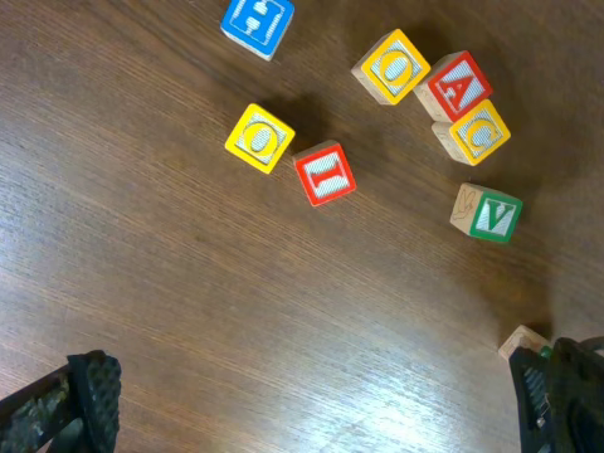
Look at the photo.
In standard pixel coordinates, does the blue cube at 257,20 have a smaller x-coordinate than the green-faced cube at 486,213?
Yes
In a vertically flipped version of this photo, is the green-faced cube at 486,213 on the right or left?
Right
